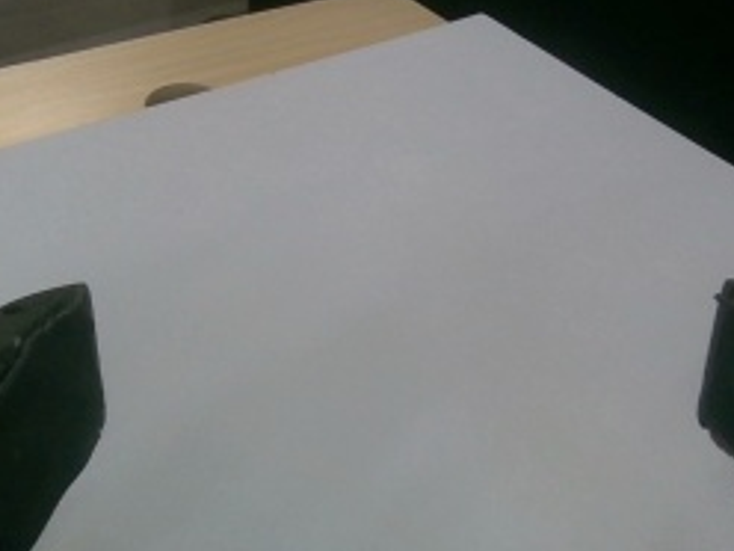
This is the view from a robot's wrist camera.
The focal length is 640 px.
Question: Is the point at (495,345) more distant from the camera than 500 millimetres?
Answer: no

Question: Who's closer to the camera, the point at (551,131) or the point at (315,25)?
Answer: point at (551,131)

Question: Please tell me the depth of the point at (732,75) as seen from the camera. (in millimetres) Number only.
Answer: 637

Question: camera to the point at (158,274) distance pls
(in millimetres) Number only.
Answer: 272

